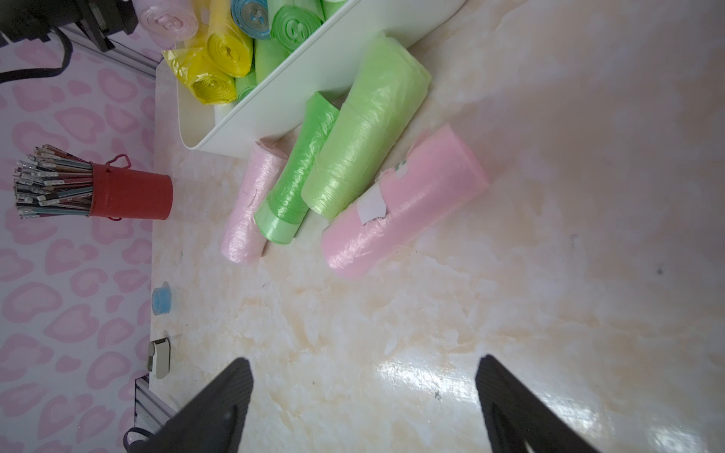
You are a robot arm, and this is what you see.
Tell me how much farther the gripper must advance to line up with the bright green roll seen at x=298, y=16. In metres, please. Around 0.187 m
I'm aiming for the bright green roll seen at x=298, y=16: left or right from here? Left
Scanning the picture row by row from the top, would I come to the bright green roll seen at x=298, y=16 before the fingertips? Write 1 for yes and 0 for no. 1
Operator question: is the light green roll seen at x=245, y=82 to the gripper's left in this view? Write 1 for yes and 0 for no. 1
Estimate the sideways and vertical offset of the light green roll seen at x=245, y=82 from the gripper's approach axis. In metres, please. Left by 0.135 m, up by 0.096 m
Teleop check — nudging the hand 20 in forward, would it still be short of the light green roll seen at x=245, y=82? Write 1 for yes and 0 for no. 0
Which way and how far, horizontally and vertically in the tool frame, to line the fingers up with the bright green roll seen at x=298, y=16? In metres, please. Left by 0.050 m, up by 0.138 m
